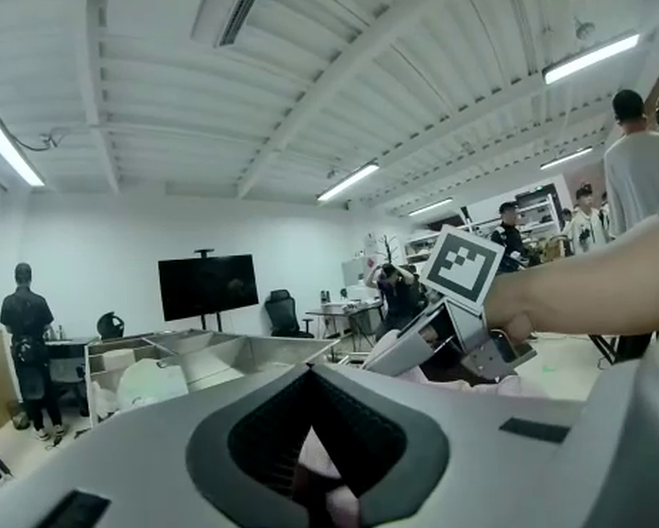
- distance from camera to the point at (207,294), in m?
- 2.41 m
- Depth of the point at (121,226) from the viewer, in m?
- 2.09 m
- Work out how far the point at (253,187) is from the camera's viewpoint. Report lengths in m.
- 3.39 m
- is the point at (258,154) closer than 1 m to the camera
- nope
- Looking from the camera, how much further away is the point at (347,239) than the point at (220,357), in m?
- 4.26 m
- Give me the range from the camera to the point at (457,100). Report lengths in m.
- 1.99 m
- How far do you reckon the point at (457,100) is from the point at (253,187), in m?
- 3.22 m
